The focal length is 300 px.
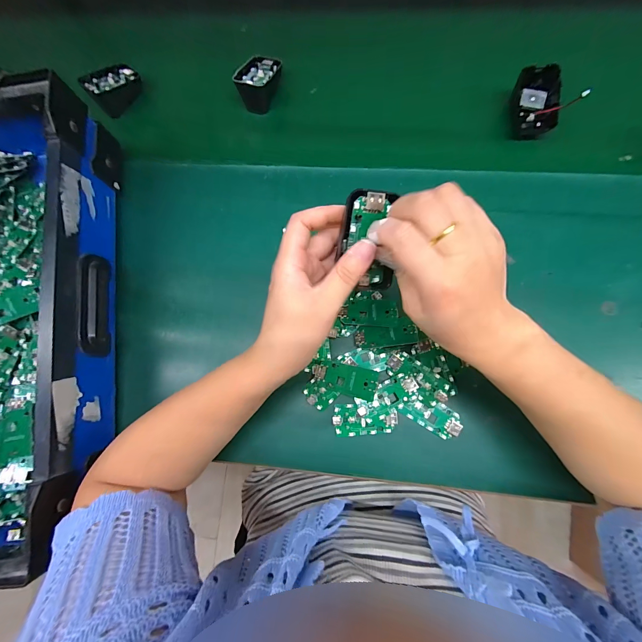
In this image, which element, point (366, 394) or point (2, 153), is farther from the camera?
point (2, 153)

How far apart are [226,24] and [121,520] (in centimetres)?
170.7

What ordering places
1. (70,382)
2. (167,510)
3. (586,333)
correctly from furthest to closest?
(586,333) → (70,382) → (167,510)

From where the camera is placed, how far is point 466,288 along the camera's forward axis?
174mm

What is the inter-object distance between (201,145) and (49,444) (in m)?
1.52

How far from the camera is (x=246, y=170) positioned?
367 millimetres

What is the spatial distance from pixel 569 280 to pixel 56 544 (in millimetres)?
501

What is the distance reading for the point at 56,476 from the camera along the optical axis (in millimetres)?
244

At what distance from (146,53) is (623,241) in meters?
1.54

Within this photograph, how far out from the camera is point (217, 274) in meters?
0.35

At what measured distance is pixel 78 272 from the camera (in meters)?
0.29

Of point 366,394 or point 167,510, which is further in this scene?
point 366,394

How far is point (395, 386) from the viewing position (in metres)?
0.31

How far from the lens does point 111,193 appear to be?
1.178ft

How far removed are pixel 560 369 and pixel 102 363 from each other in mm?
407

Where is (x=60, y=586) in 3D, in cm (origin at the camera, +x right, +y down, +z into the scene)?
(-15.1, 15.4, 17.4)

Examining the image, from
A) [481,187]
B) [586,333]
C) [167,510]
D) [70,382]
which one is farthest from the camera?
[481,187]

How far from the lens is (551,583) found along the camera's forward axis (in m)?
0.23

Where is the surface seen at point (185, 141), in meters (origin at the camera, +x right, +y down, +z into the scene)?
(-0.601, -0.798, 1.329)

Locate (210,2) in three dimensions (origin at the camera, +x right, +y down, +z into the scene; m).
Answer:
(-0.429, -1.233, 1.158)

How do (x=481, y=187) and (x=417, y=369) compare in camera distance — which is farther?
(x=481, y=187)

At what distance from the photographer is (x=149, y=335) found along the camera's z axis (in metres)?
0.34

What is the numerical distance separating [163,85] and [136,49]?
0.393ft
